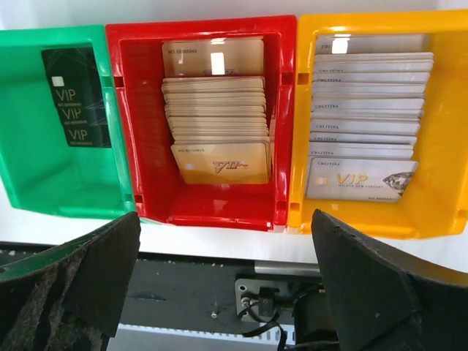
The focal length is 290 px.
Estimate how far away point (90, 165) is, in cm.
31.3
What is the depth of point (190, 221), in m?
0.271
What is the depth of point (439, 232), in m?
0.211
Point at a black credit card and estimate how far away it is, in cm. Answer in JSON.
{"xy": [70, 67], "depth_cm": 26.4}
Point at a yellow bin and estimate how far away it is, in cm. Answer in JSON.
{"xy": [431, 208], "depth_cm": 22.0}
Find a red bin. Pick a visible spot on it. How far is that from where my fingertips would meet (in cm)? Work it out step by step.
Where the fingertips would meet: at (226, 216), depth ~ 14.9 cm
Red bin: at (166, 200), depth ~ 26.9 cm
Forward = object depth - fingertip depth = 26.9 - 14.9 = 12.0 cm
Right of the fingertips ~ -6.0 cm
Down from the fingertips ~ 0.1 cm
Total distance = sqrt(forward**2 + right**2 + down**2) = sqrt(12.0**2 + (-6.0)**2 + 0.1**2) = 13.4 cm
